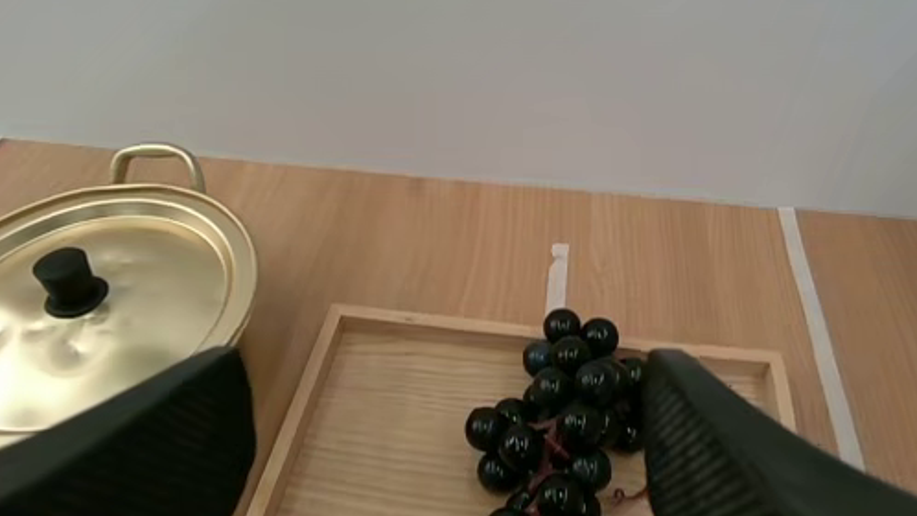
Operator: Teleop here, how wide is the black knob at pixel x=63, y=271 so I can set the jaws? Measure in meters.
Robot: 0.023 m
